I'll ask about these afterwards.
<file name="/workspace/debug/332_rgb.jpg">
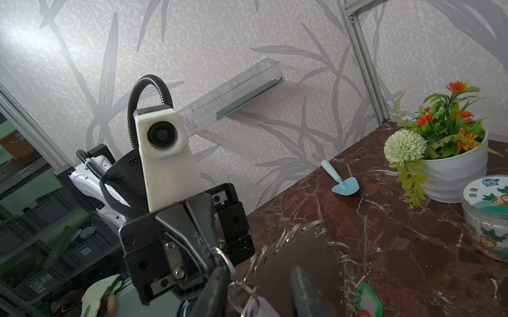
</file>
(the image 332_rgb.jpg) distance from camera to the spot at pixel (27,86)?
624 millimetres
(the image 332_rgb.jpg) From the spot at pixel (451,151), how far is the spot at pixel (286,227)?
404 millimetres
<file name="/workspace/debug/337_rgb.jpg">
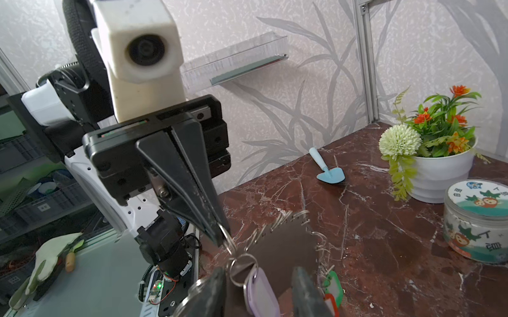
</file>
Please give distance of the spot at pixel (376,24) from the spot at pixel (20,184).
2828 millimetres
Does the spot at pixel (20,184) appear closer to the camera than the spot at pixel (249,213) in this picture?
No
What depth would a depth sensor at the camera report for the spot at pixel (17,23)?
548 millimetres
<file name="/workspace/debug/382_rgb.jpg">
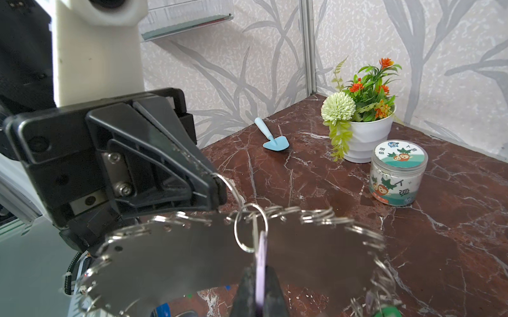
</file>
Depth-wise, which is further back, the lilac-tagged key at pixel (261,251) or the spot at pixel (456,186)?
The spot at pixel (456,186)
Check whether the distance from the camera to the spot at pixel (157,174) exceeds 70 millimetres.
Yes
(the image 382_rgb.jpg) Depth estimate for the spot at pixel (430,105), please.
537 millimetres
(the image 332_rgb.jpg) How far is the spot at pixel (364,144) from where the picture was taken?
735 millimetres
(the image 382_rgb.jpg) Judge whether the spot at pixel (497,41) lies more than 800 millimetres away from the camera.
No
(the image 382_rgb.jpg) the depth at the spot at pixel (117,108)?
123 millimetres
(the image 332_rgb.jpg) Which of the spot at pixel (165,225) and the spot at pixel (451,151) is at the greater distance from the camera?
The spot at pixel (451,151)
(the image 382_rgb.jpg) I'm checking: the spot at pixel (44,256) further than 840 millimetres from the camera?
No
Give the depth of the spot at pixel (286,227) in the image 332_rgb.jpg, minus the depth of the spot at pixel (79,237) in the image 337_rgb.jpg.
-188 millimetres
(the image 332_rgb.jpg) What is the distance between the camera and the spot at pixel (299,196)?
698 millimetres
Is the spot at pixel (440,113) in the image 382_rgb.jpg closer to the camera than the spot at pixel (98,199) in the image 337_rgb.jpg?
No
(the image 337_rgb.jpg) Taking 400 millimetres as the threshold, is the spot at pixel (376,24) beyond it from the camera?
Yes
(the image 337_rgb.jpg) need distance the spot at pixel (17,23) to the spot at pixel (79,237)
650 millimetres
